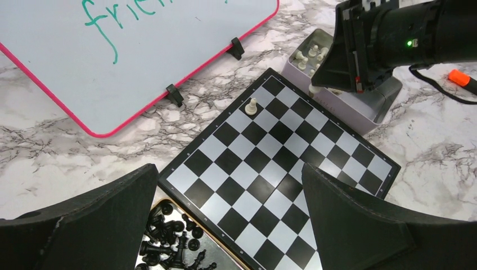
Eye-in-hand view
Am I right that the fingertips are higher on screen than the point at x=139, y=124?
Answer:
No
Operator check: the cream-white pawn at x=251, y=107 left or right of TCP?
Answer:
Right
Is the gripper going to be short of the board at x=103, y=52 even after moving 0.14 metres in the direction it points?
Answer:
Yes
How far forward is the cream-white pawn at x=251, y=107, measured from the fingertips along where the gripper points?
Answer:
0.208 metres
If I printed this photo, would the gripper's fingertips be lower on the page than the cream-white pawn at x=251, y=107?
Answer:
Yes
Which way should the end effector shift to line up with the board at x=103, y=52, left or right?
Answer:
Left
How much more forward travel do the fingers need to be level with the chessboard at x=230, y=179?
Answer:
0.103 metres
